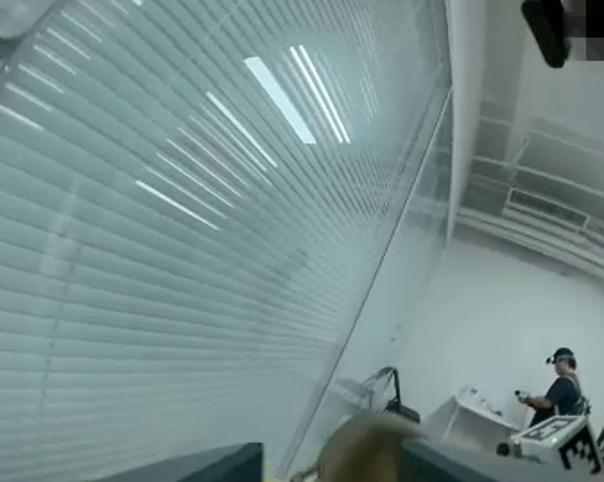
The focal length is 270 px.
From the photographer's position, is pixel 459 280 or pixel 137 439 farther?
pixel 459 280

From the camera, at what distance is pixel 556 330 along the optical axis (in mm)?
2370

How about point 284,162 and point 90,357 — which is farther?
point 284,162

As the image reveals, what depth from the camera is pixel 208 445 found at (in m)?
0.493

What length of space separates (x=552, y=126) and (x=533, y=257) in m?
1.684

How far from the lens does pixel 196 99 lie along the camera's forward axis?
0.345 m

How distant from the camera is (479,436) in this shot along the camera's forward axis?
7.245ft

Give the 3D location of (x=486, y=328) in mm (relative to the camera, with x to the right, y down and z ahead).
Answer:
(2240, 981, 2719)

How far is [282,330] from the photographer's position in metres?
0.645

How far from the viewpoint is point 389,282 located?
134.5 cm

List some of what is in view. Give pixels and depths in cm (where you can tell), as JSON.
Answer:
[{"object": "case", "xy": [362, 466]}, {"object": "person", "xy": [561, 377], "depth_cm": 164.3}]

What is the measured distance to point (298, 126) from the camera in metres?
0.520

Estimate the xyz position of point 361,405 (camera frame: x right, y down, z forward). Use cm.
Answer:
(45.5, 127.9, 181.5)

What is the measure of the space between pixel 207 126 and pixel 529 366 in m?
3.811

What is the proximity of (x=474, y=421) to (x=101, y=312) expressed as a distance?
360.1 cm

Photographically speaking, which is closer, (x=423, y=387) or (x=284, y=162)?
(x=284, y=162)

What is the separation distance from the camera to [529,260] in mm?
2810

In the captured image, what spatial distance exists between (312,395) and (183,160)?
36.29 inches
